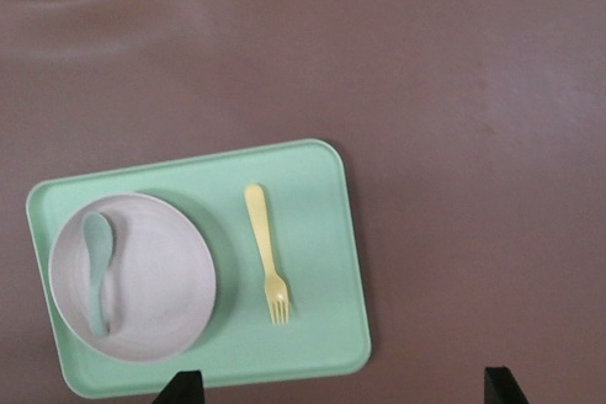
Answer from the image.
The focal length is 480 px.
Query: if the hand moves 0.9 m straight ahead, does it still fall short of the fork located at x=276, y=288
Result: no
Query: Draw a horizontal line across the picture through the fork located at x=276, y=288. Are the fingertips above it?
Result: No.
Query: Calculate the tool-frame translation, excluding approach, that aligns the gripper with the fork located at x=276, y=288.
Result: It's 10 cm to the left and 8 cm down.
